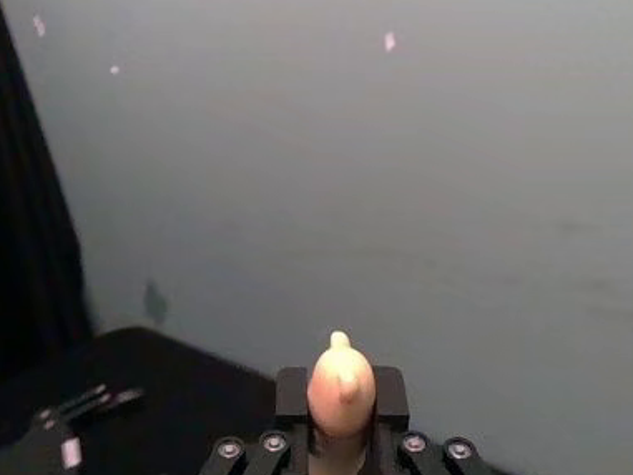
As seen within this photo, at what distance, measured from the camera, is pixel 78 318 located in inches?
41.76

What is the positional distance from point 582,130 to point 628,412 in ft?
0.656

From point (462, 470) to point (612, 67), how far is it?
327 mm

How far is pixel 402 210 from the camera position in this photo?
54.1 cm

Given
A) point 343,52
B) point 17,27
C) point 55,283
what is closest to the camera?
point 343,52

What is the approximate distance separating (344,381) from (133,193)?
0.754 meters

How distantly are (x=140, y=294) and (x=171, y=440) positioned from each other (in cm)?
31.2

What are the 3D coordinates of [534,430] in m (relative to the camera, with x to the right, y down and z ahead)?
(0.170, 0.150, 0.526)

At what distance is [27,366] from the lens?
1059 mm

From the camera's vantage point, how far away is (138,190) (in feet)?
2.750

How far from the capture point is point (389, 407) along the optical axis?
148 mm

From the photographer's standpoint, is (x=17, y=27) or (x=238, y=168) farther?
(x=17, y=27)

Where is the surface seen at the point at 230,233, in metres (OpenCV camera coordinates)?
(-0.096, -0.005, 0.728)

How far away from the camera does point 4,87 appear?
3.097 ft

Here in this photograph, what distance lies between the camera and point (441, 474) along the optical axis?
130mm

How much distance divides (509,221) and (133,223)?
56.0 centimetres

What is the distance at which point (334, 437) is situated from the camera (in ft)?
0.494

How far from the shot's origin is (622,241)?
16.54 inches

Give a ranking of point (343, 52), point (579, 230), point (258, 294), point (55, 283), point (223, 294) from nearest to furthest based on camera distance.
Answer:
point (579, 230), point (343, 52), point (258, 294), point (223, 294), point (55, 283)

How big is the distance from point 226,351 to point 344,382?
0.693m

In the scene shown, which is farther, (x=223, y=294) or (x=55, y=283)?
(x=55, y=283)

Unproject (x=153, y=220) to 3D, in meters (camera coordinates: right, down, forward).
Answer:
(-0.209, -0.023, 0.840)

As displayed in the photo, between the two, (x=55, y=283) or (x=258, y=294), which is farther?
(x=55, y=283)
